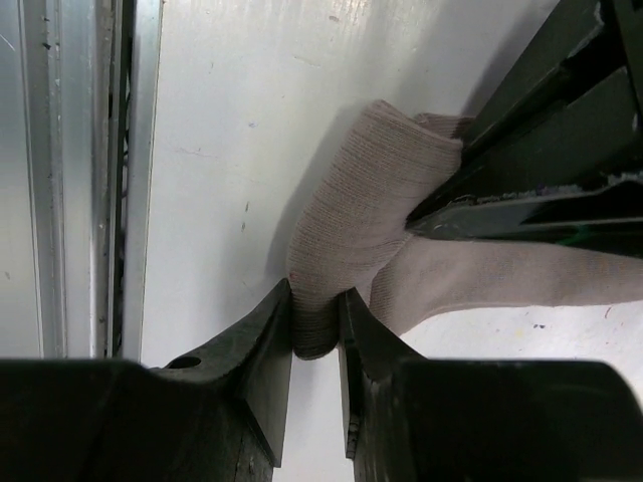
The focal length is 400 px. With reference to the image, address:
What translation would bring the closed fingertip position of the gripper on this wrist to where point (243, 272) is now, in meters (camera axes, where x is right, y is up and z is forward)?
(-0.028, 0.005, 0.005)

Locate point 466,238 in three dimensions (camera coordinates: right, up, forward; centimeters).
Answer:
(4.6, 0.0, 13.2)

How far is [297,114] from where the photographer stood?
0.434ft

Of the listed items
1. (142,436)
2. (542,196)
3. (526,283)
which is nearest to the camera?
(142,436)

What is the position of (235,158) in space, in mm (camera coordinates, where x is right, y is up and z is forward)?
(-32, 28, 135)

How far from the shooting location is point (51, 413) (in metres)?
0.03

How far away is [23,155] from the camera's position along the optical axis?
0.405 ft

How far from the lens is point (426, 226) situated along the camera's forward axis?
13.0 centimetres

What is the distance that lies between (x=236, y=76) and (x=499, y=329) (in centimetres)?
15.9

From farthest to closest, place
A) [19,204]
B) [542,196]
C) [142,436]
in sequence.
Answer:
[19,204]
[542,196]
[142,436]

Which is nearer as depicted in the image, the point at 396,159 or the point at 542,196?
the point at 542,196

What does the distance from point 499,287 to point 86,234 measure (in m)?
0.16

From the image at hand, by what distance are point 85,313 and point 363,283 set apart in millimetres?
107

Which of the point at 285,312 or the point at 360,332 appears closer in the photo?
the point at 360,332

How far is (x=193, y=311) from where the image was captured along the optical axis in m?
0.16

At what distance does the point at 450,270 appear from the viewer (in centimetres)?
16.1

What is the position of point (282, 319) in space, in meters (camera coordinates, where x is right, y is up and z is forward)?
(-0.013, -0.022, 0.110)

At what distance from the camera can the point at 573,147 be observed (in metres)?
0.08

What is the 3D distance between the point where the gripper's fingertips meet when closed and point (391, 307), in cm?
3.3

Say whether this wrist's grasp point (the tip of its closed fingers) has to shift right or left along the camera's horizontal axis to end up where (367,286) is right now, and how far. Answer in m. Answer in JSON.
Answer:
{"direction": "right", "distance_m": 0.019}

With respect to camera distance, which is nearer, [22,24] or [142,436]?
[142,436]

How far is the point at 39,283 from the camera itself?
0.14m

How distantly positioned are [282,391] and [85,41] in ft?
0.38

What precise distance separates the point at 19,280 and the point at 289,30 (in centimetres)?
12.8

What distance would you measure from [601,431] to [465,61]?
0.426 ft

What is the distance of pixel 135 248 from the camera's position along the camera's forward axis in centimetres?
14.4

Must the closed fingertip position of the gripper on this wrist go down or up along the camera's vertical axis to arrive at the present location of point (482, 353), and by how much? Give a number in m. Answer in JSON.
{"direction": "down", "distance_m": 0.038}
